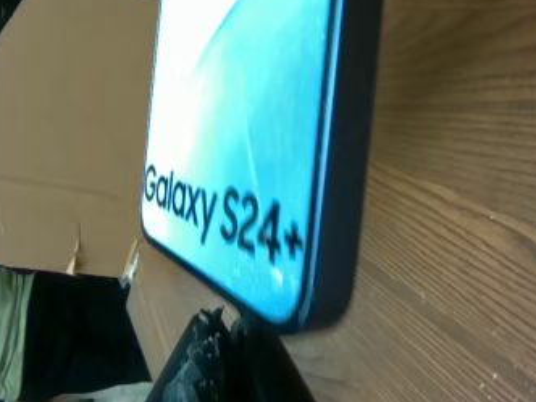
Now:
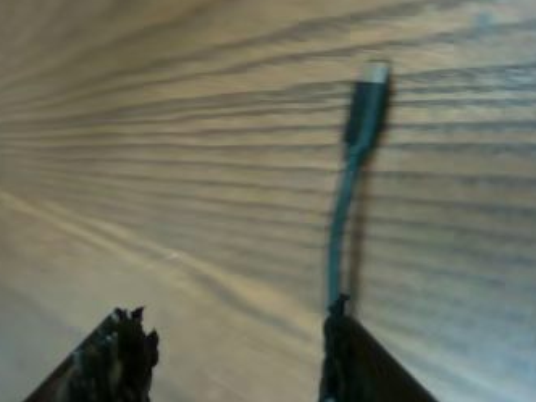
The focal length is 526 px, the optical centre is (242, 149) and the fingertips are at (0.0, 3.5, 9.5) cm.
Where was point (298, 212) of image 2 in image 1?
out of view
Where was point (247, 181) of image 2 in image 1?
out of view
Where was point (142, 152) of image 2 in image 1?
[491, 136]
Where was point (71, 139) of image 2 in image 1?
[425, 120]
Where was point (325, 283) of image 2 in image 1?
out of view
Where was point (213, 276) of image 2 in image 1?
[530, 237]
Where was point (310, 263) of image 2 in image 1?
out of view
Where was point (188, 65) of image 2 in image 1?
out of view
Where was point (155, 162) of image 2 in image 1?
[501, 144]
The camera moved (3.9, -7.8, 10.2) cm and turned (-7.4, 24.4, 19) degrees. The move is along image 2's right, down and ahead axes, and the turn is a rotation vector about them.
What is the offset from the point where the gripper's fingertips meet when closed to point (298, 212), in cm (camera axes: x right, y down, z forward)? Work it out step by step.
Same point in image 1: out of view, so can't triangulate
Depth by eye ≈ 19.2 cm
Right of the camera = (x − centre x) × depth ÷ focal length = (298 − 242) × 19.2 ÷ 526 = 2.0 cm
Down from the camera = (y − centre y) × depth ÷ focal length = (212 − 149) × 19.2 ÷ 526 = 2.3 cm
Offset = (right, down, depth) − fingertips = (2.0, 2.3, 19.2) − (0.0, 3.5, 9.5) = (2.0, -1.2, 9.7) cm
If I closed now, would that point be between the fingertips? no
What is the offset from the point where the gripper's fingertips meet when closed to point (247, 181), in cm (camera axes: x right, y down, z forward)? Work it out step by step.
Same point in image 1: out of view, so can't triangulate
Depth by eye ≈ 20.5 cm
Right of the camera = (x − centre x) × depth ÷ focal length = (247 − 242) × 20.5 ÷ 526 = 0.2 cm
Down from the camera = (y − centre y) × depth ÷ focal length = (181 − 149) × 20.5 ÷ 526 = 1.2 cm
Offset = (right, down, depth) − fingertips = (0.2, 1.2, 20.5) − (0.0, 3.5, 9.5) = (0.2, -2.3, 11.0) cm
If I closed now, would that point be between the fingertips? no
